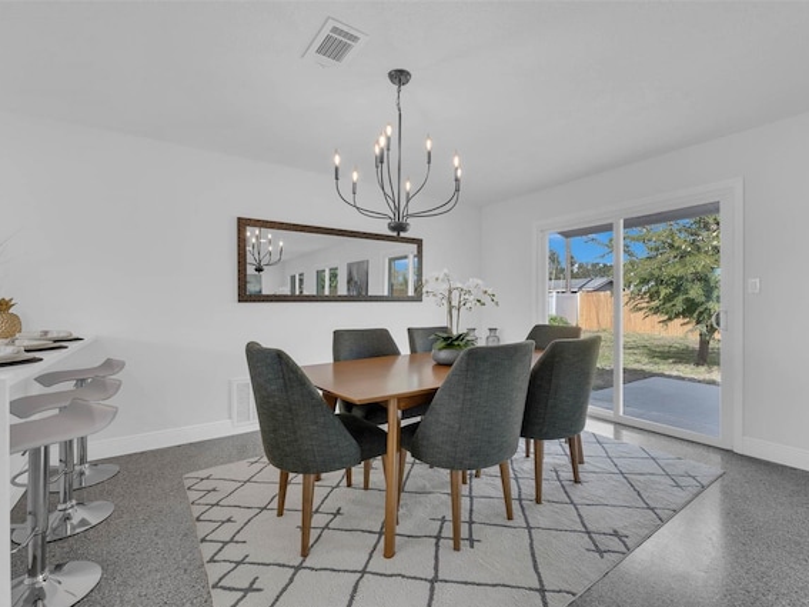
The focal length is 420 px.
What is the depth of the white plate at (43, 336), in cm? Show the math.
Edge pixels: (17, 336), (76, 336)
Physical size ≈ 35.1 cm
Size in the image = 76 - 17 = 59 px
Depth = focal length × physical size / size in the image = 420 × 35.1 / 59 = 249.9 cm
